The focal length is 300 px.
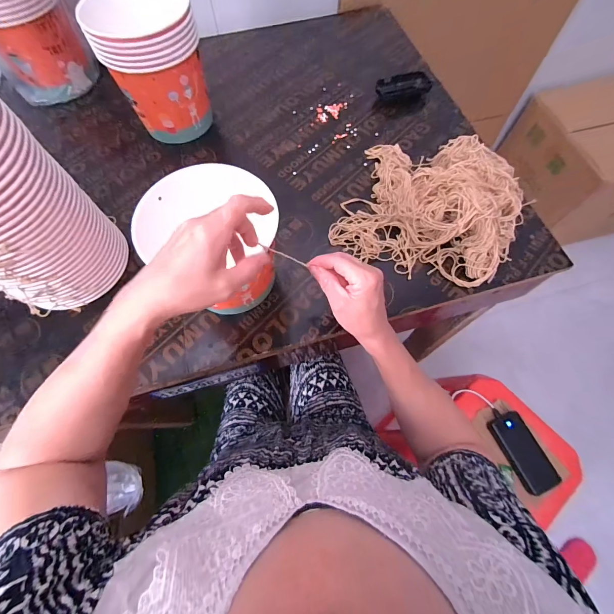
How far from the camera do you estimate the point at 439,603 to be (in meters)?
0.19

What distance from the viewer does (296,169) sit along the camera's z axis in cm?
55.6

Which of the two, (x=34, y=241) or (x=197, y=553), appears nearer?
(x=197, y=553)

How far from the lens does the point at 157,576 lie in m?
0.18

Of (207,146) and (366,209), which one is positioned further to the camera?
(207,146)

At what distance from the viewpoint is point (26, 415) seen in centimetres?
26.9

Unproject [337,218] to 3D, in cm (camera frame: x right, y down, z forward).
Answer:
(5.2, -14.9, 50.7)

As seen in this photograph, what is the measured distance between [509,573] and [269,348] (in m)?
0.32

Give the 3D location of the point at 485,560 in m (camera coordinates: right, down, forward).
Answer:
(0.125, 0.177, 0.208)

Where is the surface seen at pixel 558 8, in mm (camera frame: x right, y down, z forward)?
(870, -1033, 1051)

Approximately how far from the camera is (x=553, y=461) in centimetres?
64.5

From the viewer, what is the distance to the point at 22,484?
25.0cm

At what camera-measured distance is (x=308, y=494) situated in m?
0.27

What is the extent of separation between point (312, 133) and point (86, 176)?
0.42 metres

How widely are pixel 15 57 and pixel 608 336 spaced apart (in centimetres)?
208.2

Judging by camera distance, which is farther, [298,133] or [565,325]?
[565,325]

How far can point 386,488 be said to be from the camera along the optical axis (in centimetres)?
27.9

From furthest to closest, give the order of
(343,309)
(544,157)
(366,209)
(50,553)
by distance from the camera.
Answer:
1. (544,157)
2. (366,209)
3. (343,309)
4. (50,553)

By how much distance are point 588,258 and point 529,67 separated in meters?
0.81

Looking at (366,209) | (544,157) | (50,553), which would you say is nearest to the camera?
(50,553)

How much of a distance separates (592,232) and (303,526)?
1.58 meters

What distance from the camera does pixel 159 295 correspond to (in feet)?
0.81

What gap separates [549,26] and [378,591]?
1712 millimetres
